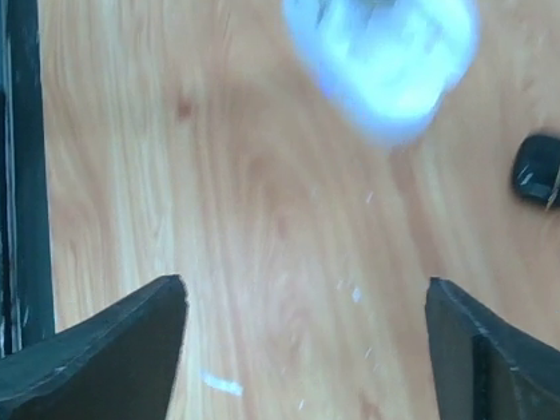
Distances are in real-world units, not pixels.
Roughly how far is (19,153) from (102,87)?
0.083m

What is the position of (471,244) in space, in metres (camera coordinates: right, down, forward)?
(0.129, 0.023, 0.378)

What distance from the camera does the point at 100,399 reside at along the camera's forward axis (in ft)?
0.319

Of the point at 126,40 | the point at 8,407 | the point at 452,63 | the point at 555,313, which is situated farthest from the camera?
the point at 126,40

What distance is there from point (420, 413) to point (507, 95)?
23.4 centimetres

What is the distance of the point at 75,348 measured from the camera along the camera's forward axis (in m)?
0.099

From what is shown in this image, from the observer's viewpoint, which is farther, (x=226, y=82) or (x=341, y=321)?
(x=226, y=82)

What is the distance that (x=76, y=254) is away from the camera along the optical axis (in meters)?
0.431

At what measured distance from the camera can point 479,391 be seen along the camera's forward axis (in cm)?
9.1

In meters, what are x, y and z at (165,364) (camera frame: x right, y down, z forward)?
(-0.026, 0.035, 0.132)

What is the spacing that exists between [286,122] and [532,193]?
18.4cm

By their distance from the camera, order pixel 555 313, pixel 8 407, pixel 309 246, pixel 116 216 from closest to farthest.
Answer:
pixel 8 407 < pixel 555 313 < pixel 309 246 < pixel 116 216

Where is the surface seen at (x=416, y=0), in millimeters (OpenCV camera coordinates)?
(38, -58, 157)

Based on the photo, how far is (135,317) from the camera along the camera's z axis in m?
0.116

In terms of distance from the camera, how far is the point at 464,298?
4.72 inches

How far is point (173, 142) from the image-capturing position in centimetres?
44.9

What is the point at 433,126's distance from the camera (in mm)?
413

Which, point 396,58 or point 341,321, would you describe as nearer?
point 396,58

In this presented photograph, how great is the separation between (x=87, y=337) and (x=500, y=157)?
353 mm

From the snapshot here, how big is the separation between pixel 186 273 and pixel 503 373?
343 mm

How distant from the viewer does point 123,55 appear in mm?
486

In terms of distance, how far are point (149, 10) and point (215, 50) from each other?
0.077 m
